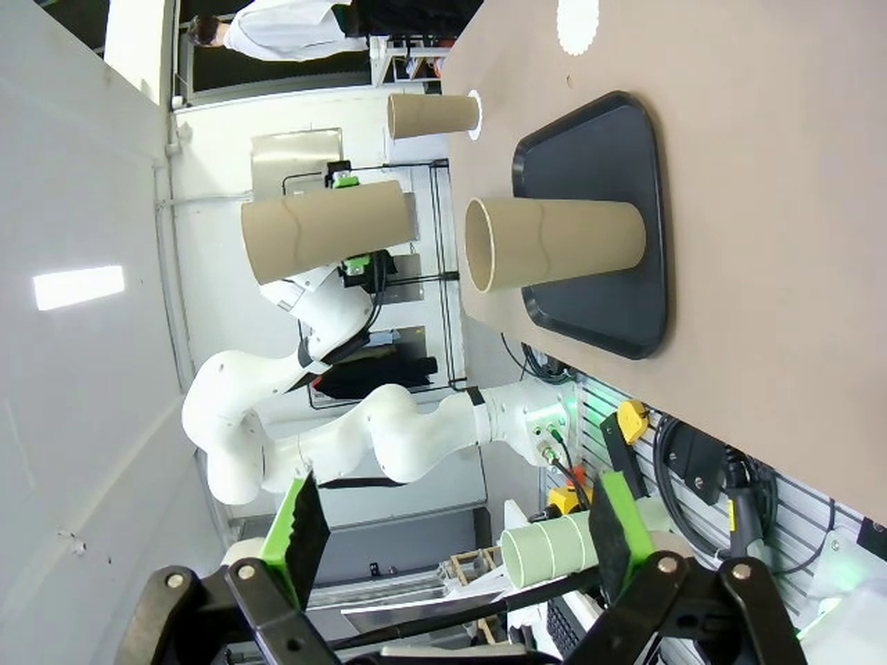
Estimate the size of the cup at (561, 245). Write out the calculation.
True span ≈ 17.2 cm
Opposite edges: (466, 245), (645, 245)
Span in the image = 645 - 466 = 179 px
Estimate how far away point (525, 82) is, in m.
0.64
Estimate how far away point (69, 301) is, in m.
2.21
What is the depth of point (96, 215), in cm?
255.2
